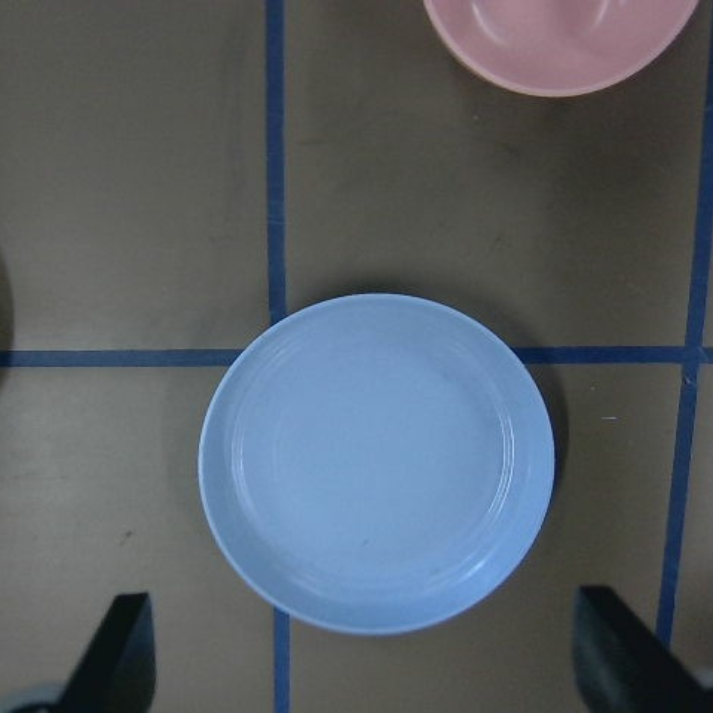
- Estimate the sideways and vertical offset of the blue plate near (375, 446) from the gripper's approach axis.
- right: 3 centimeters; down: 2 centimeters
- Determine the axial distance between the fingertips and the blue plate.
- 25 centimeters
